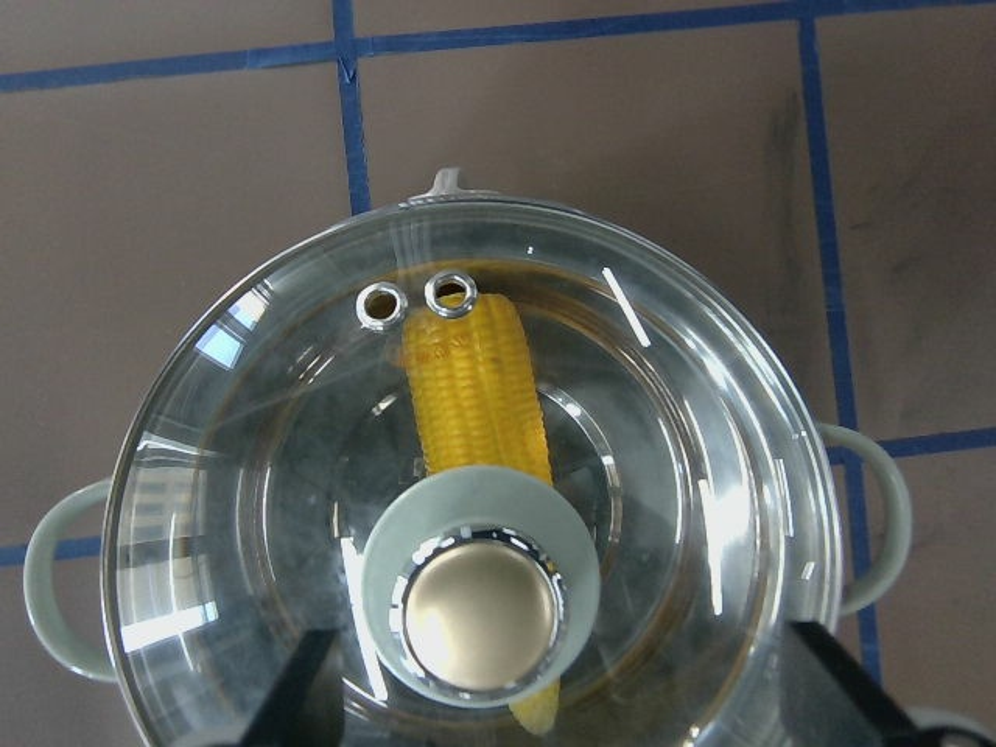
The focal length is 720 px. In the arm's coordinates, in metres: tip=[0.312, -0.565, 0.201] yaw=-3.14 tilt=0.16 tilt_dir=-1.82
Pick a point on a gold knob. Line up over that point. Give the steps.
Gold knob: pixel (480, 620)
Where the gripper would land: (548, 616)
Offset right in the image ≈ -0.017 m
Offset up in the image ≈ -0.001 m
Image right, in the arm's axes = (cos(yaw), sin(yaw)) = (cos(-3.14), sin(-3.14)) = (-1.000, -0.002)
Image up, in the arm's axes = (-sin(yaw), cos(yaw)) = (0.002, -1.000)
Move = offset right × image right + offset up × image up = -0.017 × (-1.000, -0.002) + (-0.001) × (0.002, -1.000) = (0.017, 0.001) m
Goal = tip + move = (0.312, -0.565) + (0.017, 0.001) = (0.329, -0.564) m
Distance to move = √(0.017² + 0.001²) = 0.017 m
Lined up to begin with (within 0.02 m)? 0.017 < 0.02, so yes
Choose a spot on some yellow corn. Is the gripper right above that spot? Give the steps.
Yellow corn: pixel (467, 389)
Where the gripper would land: (548, 616)
Offset right in the image ≈ -0.021 m
Offset up in the image ≈ 0.059 m
Image right, in the arm's axes = (cos(yaw), sin(yaw)) = (cos(-3.14), sin(-3.14)) = (-1.000, -0.002)
Image up, in the arm's axes = (-sin(yaw), cos(yaw)) = (0.002, -1.000)
Move = offset right × image right + offset up × image up = -0.021 × (-1.000, -0.002) + 0.059 × (0.002, -1.000) = (0.021, -0.059) m
Goal = tip + move = (0.312, -0.565) + (0.021, -0.059) = (0.333, -0.624) m
Distance to move = √(0.021² + (-0.059)²) = 0.063 m
Lined up (within 0.02 m)? 0.063 ≥ 0.02, so no
